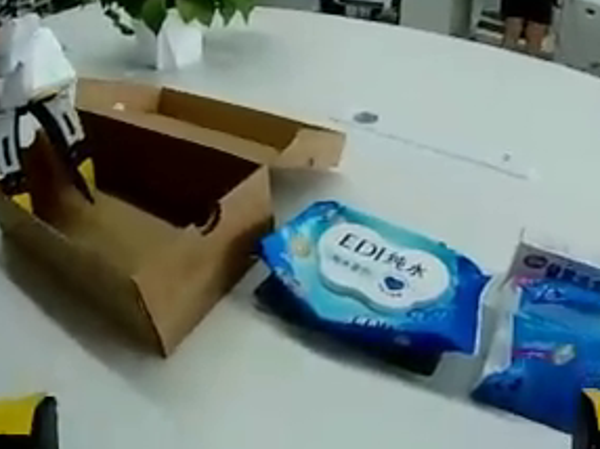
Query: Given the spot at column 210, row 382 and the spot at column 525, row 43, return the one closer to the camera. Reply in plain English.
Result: The spot at column 210, row 382 is closer to the camera.
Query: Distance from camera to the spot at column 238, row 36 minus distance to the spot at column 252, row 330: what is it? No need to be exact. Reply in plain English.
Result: 664 millimeters.
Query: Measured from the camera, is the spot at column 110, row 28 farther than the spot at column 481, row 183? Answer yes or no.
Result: Yes
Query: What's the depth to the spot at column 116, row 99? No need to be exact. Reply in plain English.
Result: Estimated at 538 millimeters.
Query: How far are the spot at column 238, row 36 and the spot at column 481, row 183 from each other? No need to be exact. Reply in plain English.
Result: Somewhere around 754 millimeters.
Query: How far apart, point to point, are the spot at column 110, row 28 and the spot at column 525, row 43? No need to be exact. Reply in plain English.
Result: I'd say 2375 millimeters.
